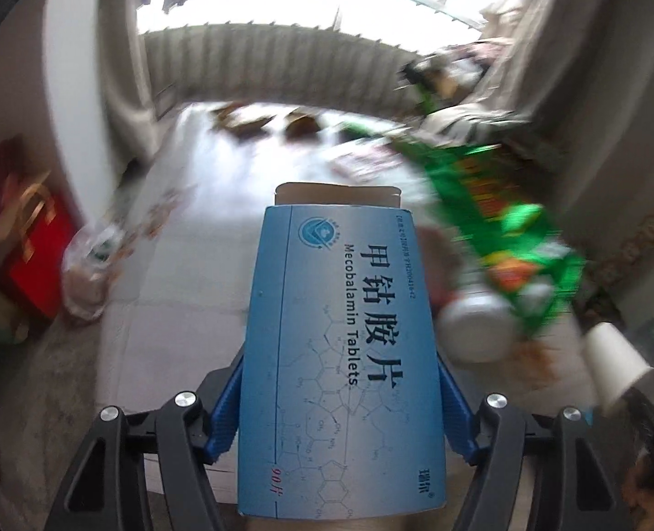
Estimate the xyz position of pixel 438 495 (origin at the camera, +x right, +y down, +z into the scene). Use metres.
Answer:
(0.034, 0.072, 0.061)

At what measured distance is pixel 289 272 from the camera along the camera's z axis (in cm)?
10.6

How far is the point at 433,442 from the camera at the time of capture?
72mm

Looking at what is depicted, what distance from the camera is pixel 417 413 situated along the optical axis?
0.255 ft

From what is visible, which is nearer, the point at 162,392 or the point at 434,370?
the point at 434,370

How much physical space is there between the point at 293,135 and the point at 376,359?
47.4 cm

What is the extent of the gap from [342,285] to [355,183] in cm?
33.0

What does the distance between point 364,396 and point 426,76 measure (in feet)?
6.022

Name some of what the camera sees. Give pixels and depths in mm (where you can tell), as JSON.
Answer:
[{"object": "white jar", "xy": [474, 320], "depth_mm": 200}, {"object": "blue tablet box", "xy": [341, 356], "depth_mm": 88}, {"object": "red bag", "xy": [30, 238]}]

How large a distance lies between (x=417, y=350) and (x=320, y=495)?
0.058 metres

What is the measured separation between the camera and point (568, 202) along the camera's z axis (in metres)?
1.006

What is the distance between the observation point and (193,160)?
1.243 feet

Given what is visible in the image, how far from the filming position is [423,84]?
135.2 cm

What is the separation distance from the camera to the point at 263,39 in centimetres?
148.4

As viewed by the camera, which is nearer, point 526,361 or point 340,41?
point 526,361

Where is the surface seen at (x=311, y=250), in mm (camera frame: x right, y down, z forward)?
(-6, -6, 111)

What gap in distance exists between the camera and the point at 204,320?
0.756 ft

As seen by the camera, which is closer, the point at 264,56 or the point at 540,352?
the point at 540,352
